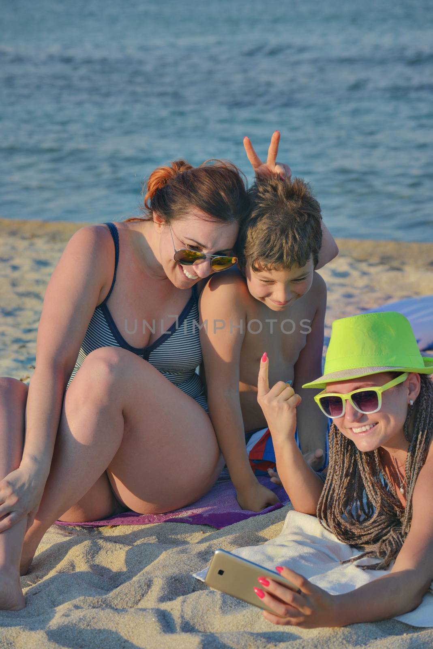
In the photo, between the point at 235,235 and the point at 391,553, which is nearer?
the point at 391,553

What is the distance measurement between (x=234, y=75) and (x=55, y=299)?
33337mm

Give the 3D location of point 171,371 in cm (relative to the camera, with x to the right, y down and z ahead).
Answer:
(-21, 22, 629)

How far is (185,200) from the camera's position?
5.70m

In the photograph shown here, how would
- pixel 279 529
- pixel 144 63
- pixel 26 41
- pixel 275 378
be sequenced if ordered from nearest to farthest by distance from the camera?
1. pixel 279 529
2. pixel 275 378
3. pixel 144 63
4. pixel 26 41

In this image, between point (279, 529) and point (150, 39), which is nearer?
point (279, 529)

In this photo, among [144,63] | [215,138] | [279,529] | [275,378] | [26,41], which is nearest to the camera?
[279,529]

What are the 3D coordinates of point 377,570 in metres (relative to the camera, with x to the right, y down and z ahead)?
(0.54, 0.83, 4.60)

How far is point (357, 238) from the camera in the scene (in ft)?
55.4

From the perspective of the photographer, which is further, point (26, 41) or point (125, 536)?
point (26, 41)

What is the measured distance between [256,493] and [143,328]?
888mm

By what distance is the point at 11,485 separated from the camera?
4.75 m

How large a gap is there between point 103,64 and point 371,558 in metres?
39.6

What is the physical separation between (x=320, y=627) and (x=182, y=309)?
100.0 inches

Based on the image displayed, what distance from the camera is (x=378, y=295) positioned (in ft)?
41.1

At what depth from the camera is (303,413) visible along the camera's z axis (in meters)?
6.61

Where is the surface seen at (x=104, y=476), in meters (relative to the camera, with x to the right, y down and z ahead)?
(-0.48, 0.65, 5.83)

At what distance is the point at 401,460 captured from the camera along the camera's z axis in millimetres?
4809

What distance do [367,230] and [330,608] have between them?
13868mm

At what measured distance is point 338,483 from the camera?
4.97 m

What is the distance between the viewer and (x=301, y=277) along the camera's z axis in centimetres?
584

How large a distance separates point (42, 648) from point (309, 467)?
158 cm

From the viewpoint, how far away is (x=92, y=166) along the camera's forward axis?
23.7 metres
